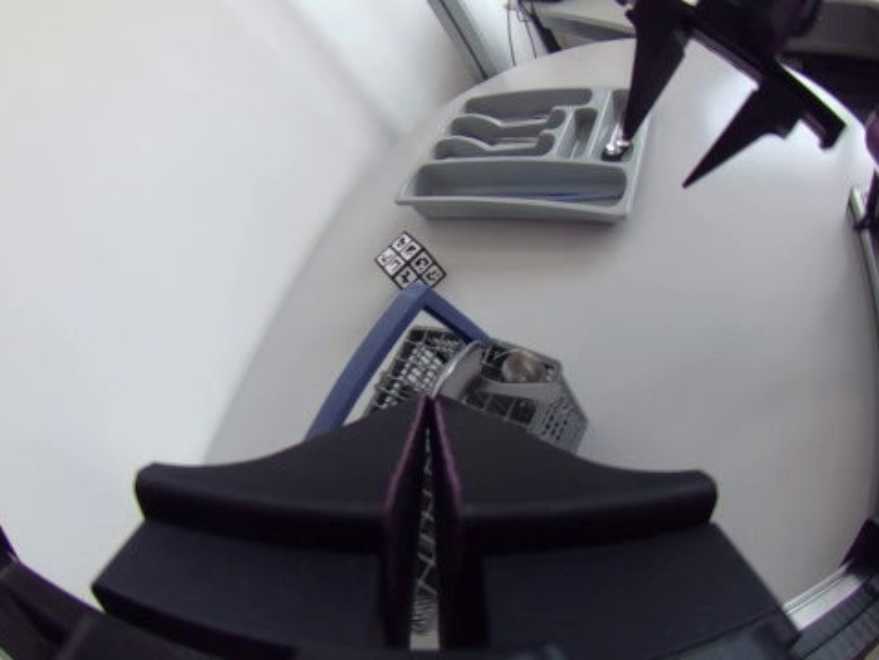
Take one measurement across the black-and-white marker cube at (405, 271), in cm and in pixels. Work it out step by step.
Real size: about 5.7 cm
Endpoints: (394, 283), (425, 252)
Size in pixels = sqrt((425 - 394)^2 + (283 - 252)^2) = 44 px
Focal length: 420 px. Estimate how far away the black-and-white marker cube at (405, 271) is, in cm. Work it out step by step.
Distance = focal length * real size / size in pixels = 420 * 5.7 / 44 = 54.4 cm
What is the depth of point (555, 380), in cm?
27.2
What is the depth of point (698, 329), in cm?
34.0
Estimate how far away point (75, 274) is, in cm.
46.5
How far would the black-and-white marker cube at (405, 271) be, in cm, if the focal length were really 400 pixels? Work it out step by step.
Distance = focal length * real size / size in pixels = 400 * 5.7 / 44 = 51.8 cm
